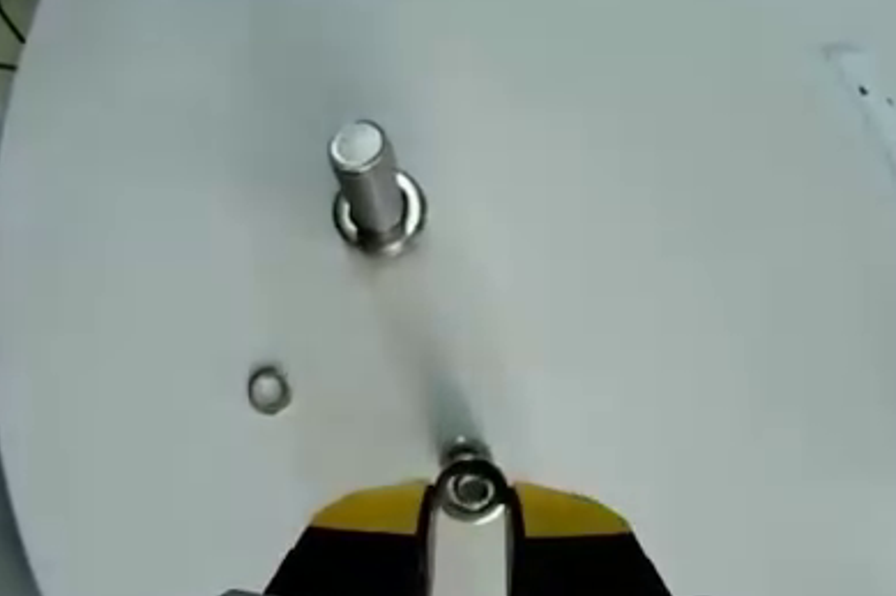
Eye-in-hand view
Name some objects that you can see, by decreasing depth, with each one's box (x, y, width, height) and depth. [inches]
- metal bolt: [329, 120, 97, 135]; 6.4 in
- metal bolt: [438, 440, 69, 85]; 4.9 in

